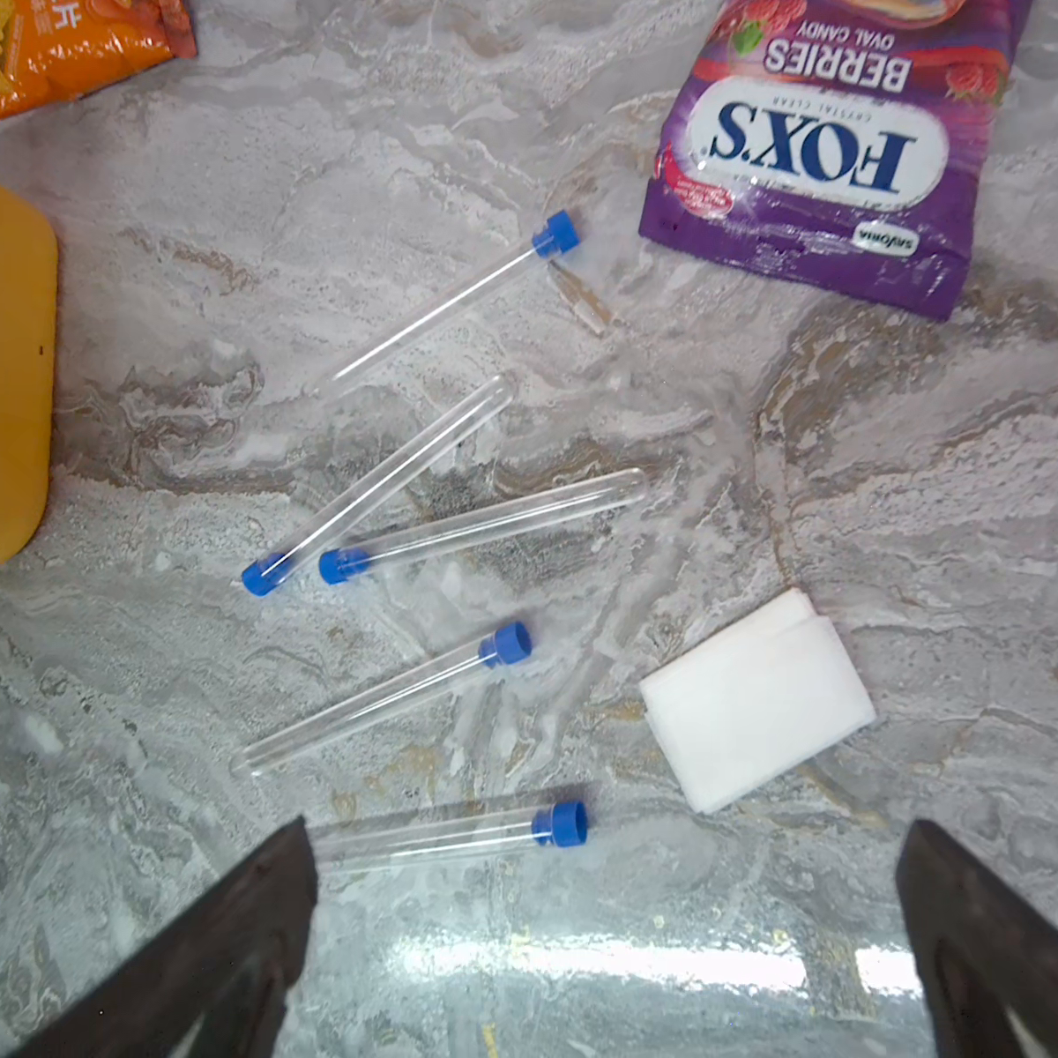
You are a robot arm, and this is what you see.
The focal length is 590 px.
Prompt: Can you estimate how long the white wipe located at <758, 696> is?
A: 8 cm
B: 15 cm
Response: A

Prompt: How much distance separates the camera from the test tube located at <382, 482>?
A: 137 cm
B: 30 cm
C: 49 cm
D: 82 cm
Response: B

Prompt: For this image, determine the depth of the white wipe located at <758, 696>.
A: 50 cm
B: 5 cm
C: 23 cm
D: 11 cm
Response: C

